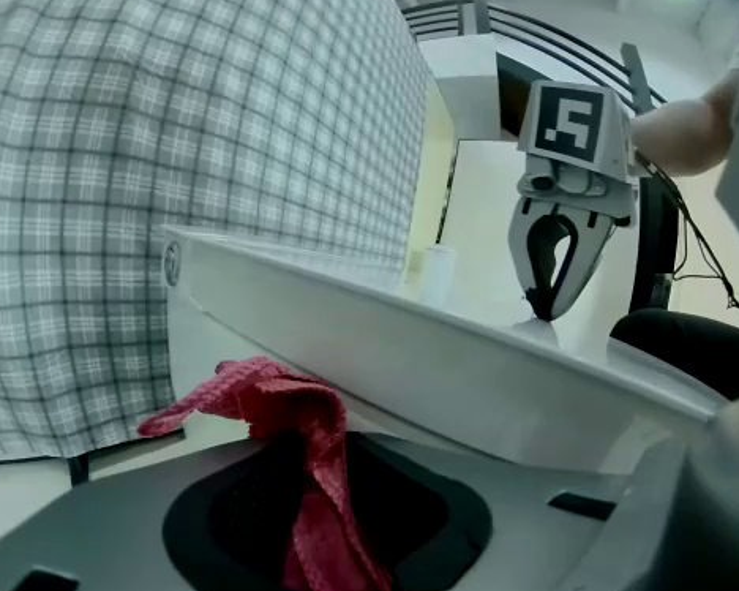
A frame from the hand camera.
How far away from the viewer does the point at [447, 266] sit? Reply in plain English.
The camera sees the point at [447, 266] at a depth of 1.372 metres.
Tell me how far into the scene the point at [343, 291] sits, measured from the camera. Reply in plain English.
The scene depth at the point at [343, 291] is 0.094 metres.
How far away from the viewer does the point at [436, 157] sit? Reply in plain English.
The distance between the camera and the point at [436, 157] comes out to 1.521 metres.
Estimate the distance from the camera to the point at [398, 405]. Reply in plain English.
Relative to the camera, the point at [398, 405] sits at a depth of 0.085 metres.
